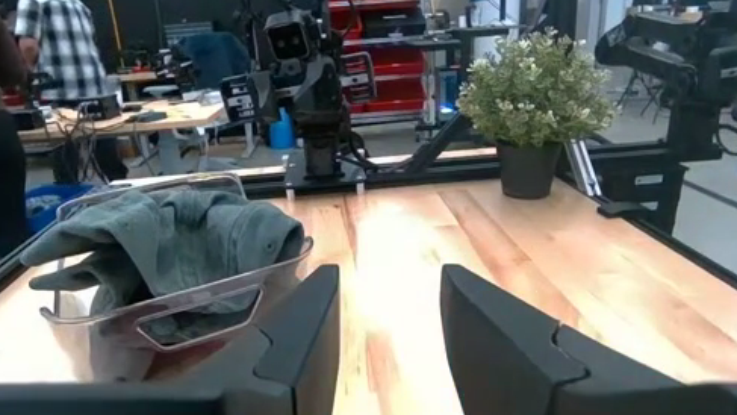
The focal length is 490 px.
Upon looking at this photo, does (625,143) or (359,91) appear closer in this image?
(359,91)

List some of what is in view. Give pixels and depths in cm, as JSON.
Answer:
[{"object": "grey-green hat", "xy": [176, 238], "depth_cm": 36.5}]

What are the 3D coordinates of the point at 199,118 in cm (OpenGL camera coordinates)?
(-78.6, 41.0, -223.2)

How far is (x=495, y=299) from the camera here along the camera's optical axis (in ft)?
0.281

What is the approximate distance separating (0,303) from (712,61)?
3.181ft

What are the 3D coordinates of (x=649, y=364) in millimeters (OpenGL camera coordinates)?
(204, -114, -362)

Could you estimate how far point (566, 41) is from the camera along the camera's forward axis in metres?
0.647

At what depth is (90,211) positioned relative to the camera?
12.39 inches

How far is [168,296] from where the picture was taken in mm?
319

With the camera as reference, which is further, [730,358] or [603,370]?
[730,358]

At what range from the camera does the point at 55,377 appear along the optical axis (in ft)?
1.220

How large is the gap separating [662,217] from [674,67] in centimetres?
24.7

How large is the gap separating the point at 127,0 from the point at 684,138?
4276 millimetres

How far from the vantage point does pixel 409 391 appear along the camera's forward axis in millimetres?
346

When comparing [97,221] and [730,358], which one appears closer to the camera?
[97,221]

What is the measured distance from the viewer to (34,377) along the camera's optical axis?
1.220ft

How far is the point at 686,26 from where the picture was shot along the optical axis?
2.380 feet

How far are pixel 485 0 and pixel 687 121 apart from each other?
11.939ft
